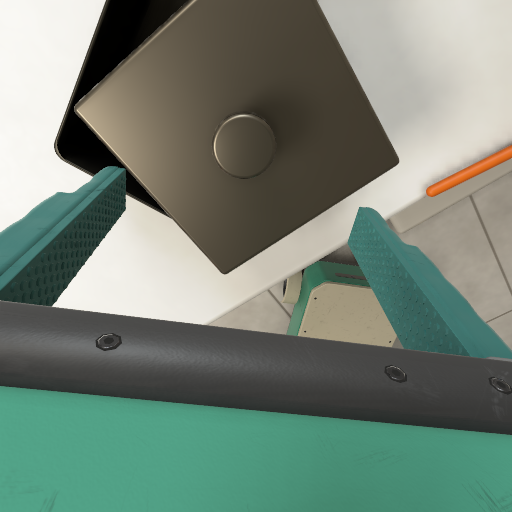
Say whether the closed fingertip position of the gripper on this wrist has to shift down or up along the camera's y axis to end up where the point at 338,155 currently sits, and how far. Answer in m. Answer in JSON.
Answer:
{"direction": "up", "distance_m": 0.073}

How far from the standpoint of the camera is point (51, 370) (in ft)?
0.205

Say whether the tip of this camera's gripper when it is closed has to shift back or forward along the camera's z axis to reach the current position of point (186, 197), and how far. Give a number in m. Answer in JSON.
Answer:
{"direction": "forward", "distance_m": 0.174}

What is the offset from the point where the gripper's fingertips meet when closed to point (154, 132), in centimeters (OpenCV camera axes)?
(-8.9, -9.0, 14.2)

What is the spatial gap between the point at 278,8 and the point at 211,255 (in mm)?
243

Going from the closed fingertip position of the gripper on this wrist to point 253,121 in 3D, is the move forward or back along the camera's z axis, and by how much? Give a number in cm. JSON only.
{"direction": "forward", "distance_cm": 9.7}

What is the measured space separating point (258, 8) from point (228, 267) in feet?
0.825

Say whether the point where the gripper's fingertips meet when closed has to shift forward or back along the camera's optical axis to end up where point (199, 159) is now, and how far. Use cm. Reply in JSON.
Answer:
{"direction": "forward", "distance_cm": 15.5}

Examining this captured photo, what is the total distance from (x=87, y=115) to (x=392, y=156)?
29.6 centimetres

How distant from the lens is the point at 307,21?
30.8cm

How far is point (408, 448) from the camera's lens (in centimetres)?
6.0

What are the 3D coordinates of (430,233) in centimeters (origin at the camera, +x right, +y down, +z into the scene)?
(64.7, -8.3, 135.5)

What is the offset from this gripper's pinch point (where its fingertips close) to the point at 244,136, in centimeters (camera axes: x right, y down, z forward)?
(-0.2, -7.4, 10.2)

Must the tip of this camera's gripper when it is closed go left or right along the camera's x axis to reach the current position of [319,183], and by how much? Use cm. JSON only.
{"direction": "right", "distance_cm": 7.3}

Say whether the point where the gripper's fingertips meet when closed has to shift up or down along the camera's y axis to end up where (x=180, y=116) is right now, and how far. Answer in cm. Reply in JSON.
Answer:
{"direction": "up", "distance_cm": 10.3}

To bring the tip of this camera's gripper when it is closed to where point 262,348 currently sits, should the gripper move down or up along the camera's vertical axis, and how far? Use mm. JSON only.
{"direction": "down", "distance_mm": 46}

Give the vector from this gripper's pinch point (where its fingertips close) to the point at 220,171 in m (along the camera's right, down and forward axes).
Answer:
(-0.029, -0.058, 0.162)

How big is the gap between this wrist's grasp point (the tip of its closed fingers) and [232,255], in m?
0.212

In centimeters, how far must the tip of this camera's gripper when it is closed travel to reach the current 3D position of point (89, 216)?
8.5

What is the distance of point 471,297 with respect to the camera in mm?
1504
